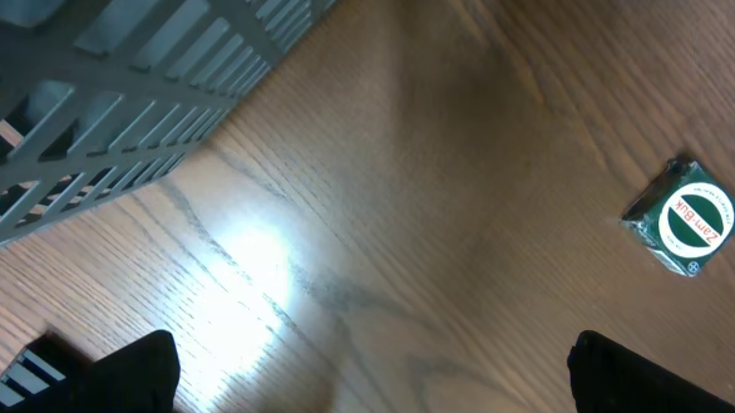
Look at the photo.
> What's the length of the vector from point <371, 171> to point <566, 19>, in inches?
Around 7.1 in, point to point.
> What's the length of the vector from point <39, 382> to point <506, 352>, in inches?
Around 14.2 in, point to point.
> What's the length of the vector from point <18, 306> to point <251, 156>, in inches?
Around 8.5 in, point to point.
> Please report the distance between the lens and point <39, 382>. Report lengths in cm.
Close to 30.2 cm.
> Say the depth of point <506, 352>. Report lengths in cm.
It's roughly 33.1 cm from the lens.
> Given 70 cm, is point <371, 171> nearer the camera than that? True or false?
true
